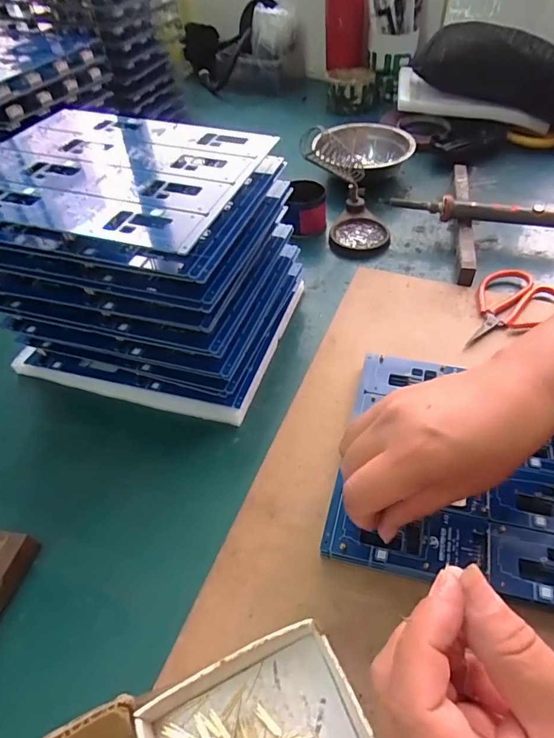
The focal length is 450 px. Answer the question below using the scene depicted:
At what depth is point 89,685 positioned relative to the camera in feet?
0.790

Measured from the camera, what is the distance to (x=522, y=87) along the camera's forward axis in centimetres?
57.6

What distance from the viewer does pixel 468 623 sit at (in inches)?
5.69

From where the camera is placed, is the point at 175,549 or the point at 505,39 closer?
the point at 175,549

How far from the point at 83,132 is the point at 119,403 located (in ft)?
0.699

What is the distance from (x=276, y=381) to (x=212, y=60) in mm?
746

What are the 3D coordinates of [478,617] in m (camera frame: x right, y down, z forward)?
(0.068, 0.084, 0.144)

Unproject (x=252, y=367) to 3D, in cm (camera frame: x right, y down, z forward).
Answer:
(-1.8, -0.1, 36.8)

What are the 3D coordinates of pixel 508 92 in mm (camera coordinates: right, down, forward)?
(318, -377, 582)

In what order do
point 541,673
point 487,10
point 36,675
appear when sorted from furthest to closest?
point 487,10, point 36,675, point 541,673

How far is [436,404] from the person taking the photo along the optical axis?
221 mm

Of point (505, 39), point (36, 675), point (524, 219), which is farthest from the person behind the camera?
point (505, 39)

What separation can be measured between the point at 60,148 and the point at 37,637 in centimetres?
32.7

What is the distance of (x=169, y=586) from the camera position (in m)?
0.275

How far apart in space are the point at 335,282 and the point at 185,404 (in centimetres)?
20.1

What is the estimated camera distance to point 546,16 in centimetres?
61.3

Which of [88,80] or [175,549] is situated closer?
[175,549]

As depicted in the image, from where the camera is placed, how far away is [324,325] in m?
0.411

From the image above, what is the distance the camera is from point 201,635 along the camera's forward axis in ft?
0.822

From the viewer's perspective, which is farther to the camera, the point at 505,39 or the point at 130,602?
the point at 505,39

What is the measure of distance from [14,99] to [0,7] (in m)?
0.239

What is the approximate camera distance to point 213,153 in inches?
13.35

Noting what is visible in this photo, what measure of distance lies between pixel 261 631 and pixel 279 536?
55 mm
